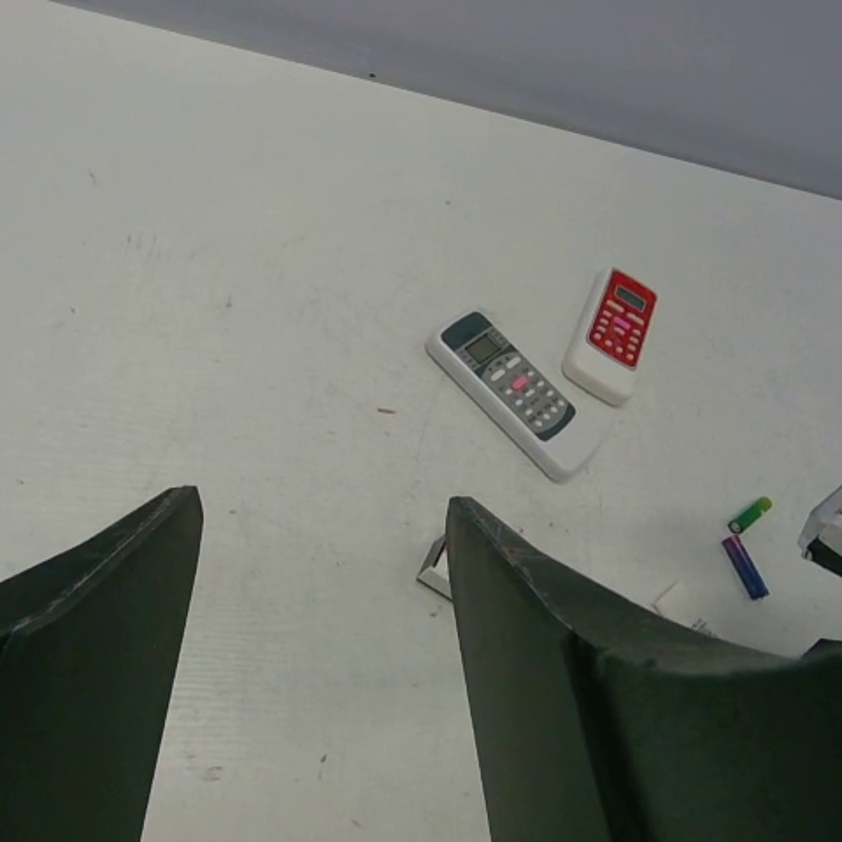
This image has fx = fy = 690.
Of the two sideways gaps around the blue battery located at <739, 556>, is the gap to the left border the larger one? yes
To help a person at the camera spot the blue battery located at <739, 556>, should I tell them it's left or right of the narrow white remote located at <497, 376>? right
If the green-yellow battery located at <751, 516> is pushed straight away from the narrow white remote, which way does the green-yellow battery located at <751, 516> slide in the image, right or left? right
If the photo were flipped upside down, which of the narrow white remote or the blue battery located at <739, 556> would end up nearer the top edge? the blue battery
Should someone who says the green-yellow battery located at <751, 516> appears left of the gripper in the wrist camera view be corrected? yes
